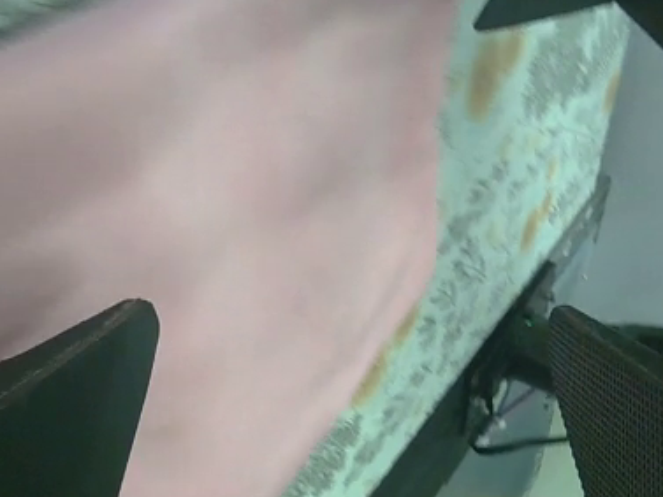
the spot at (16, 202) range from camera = 0.147 m
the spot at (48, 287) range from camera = 0.161 m
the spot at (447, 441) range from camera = 0.552 m
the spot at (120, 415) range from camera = 0.132 m
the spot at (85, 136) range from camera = 0.153 m
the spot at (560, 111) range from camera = 0.541 m
